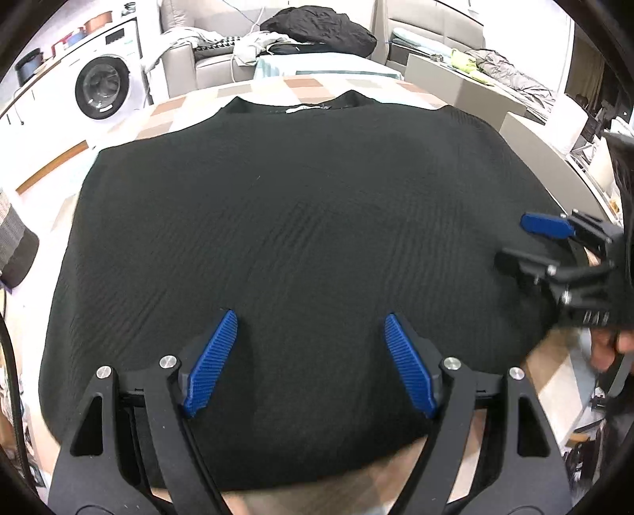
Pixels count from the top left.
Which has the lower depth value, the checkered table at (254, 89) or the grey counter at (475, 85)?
The checkered table

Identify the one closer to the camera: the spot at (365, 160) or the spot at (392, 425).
The spot at (392, 425)

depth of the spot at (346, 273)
About 6.0 inches

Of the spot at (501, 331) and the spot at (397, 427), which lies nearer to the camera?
The spot at (397, 427)

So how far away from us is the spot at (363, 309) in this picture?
About 5.4 inches

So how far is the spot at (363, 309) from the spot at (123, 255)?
About 6.9 inches

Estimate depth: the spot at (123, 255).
About 5.7 inches

